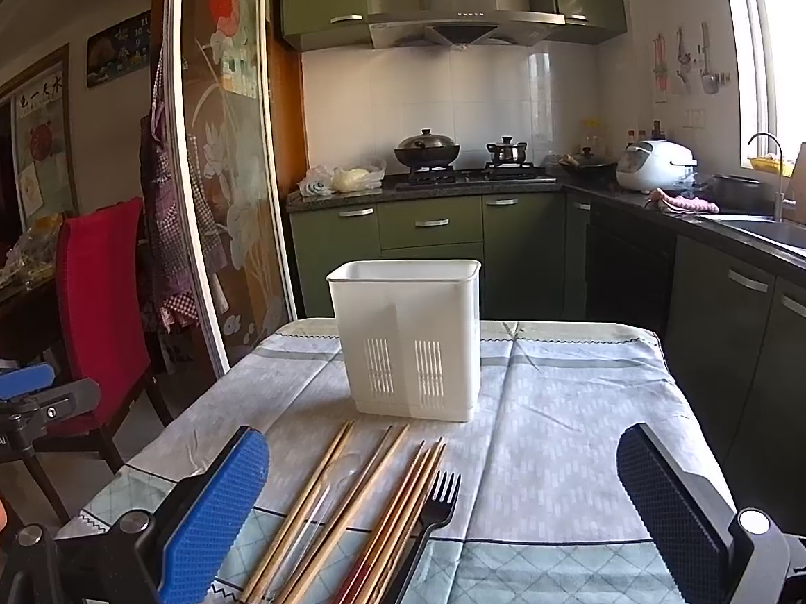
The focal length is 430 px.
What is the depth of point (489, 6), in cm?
173.0
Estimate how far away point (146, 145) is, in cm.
107.3
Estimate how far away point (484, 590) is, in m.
0.250
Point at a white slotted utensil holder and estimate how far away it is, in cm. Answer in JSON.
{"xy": [409, 336], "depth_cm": 40.6}
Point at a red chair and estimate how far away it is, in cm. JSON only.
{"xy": [101, 315], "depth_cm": 92.5}
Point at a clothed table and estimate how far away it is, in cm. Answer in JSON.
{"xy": [545, 447], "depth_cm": 38.7}
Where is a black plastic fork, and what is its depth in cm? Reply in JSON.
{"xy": [423, 544], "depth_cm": 29.2}
